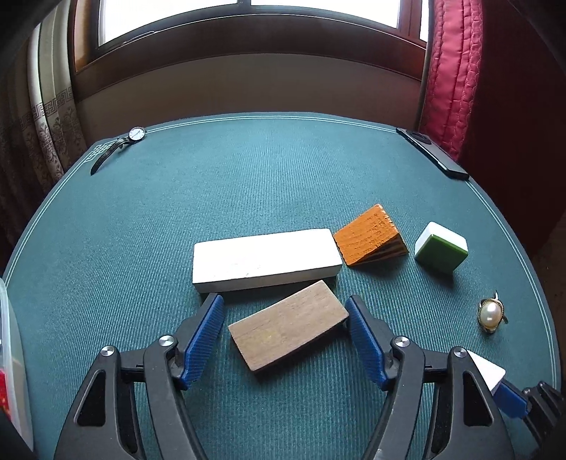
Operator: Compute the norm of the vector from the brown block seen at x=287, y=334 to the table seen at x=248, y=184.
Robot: They're about 5.8 inches apart.
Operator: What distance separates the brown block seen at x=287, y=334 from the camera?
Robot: 4.0 inches from the camera.
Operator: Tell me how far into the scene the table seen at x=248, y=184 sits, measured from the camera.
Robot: Somewhere near 8.0 inches.
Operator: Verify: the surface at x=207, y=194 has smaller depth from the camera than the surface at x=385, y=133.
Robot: Yes.
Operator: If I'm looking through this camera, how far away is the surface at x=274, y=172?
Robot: Estimated at 8.5 inches.
